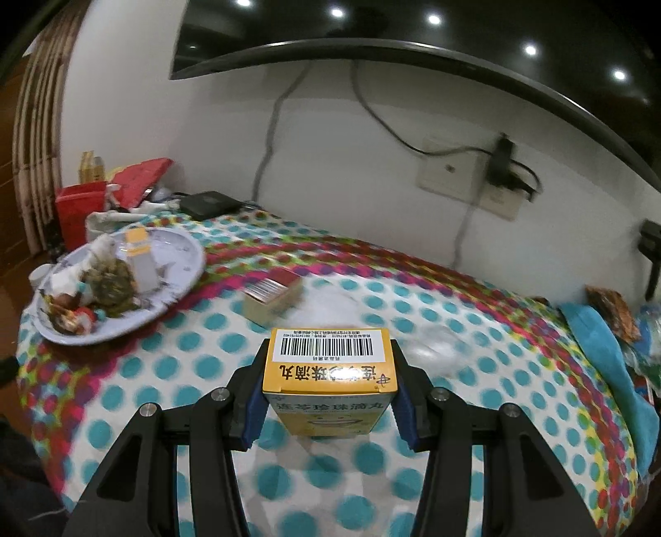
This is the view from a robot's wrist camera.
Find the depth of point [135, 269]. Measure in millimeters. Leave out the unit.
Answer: 223
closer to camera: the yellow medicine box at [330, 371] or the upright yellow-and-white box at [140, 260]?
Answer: yellow medicine box
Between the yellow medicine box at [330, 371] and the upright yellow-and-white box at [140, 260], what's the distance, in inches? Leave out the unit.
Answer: 10
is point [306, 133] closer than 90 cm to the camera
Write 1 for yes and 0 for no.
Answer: 1
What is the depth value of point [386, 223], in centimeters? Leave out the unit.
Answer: 42
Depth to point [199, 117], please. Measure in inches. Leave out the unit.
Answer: 18
